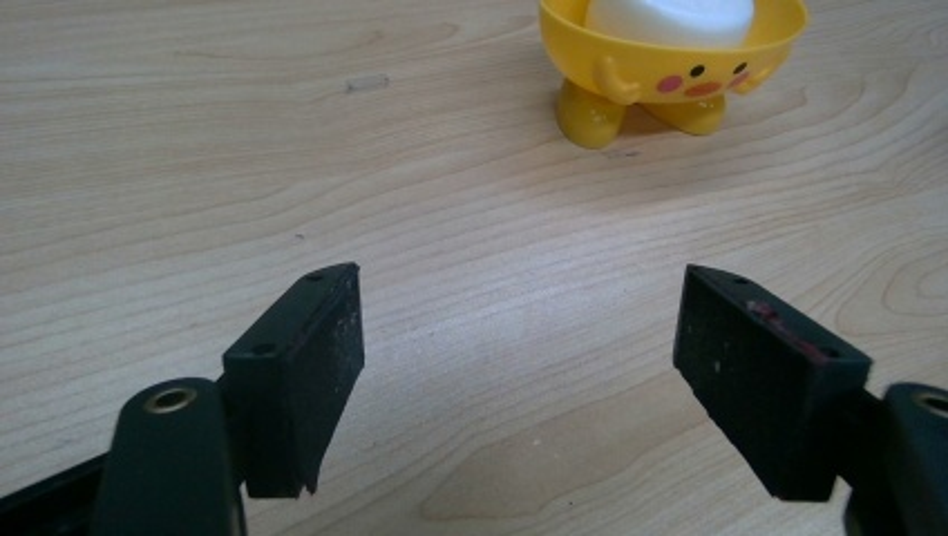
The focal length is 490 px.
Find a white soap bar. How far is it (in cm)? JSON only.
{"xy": [676, 23], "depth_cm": 18.3}
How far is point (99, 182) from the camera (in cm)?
18.0
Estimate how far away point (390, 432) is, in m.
0.15
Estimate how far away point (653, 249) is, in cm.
20.0
